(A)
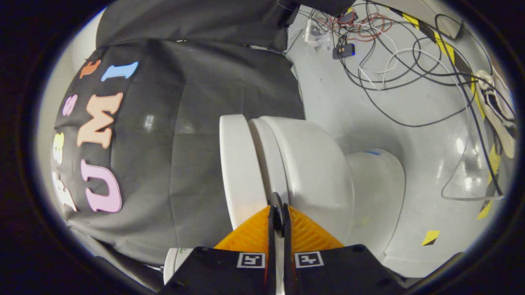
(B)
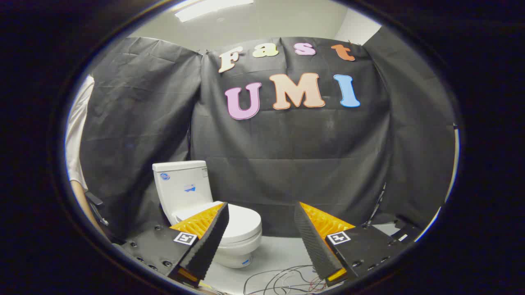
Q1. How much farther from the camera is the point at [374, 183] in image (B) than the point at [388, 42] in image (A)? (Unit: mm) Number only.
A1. 446

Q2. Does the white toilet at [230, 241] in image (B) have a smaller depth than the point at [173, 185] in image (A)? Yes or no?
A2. yes

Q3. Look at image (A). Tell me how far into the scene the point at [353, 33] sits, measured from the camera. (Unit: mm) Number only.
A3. 387

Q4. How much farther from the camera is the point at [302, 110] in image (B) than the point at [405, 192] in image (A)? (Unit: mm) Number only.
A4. 520

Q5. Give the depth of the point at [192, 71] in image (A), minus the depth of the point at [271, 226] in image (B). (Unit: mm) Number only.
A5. -118

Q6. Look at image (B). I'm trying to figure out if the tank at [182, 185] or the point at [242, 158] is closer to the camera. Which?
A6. tank at [182, 185]

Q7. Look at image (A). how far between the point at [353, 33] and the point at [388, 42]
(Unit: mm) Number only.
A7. 184

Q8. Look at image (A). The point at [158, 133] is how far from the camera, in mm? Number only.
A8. 644

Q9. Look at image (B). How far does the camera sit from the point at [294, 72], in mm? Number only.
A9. 769

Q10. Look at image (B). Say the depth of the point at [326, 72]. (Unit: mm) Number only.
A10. 729

